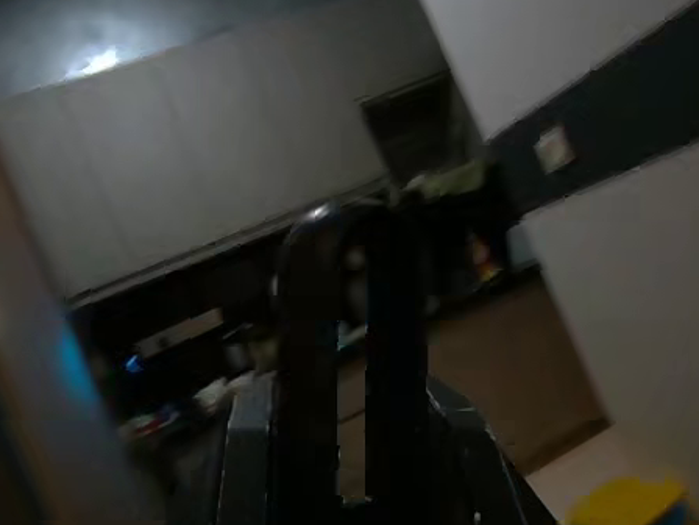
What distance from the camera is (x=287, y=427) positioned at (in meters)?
0.08

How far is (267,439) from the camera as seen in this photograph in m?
0.08

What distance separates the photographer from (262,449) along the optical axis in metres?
0.08

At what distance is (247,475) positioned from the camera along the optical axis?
2.91 inches

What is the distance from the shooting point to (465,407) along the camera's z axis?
9.2cm

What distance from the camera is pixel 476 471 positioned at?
79mm
